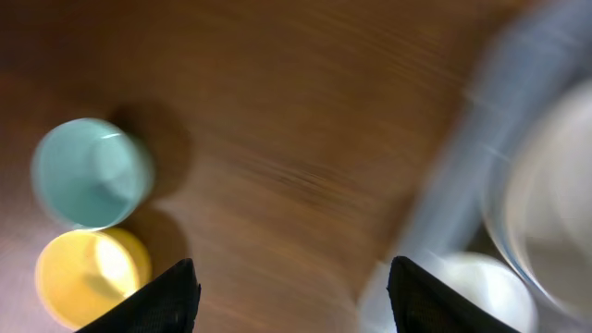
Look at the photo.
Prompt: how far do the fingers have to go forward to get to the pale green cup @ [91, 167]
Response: 10.2 in along the approach axis.

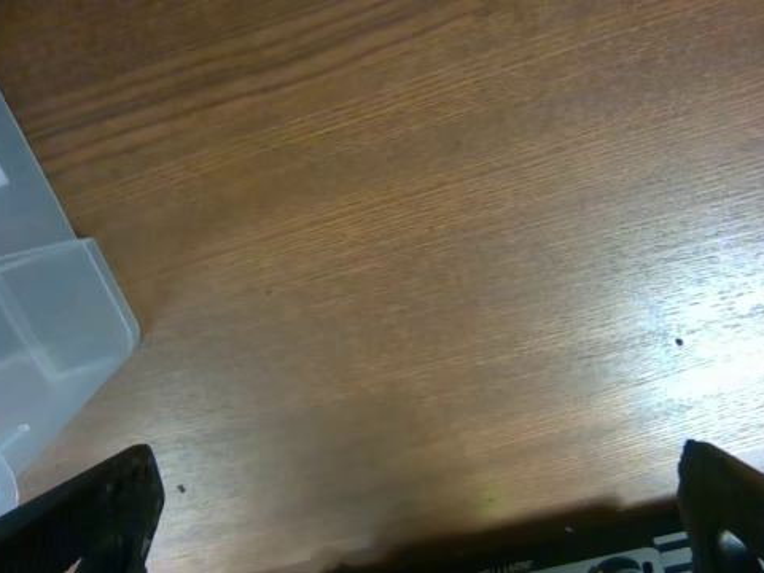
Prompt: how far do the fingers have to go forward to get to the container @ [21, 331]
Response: 7.7 in along the approach axis.

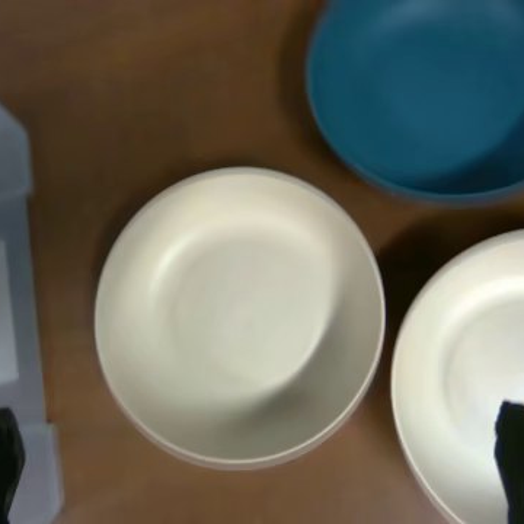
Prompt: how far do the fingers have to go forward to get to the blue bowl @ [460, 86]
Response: 12.9 in along the approach axis.

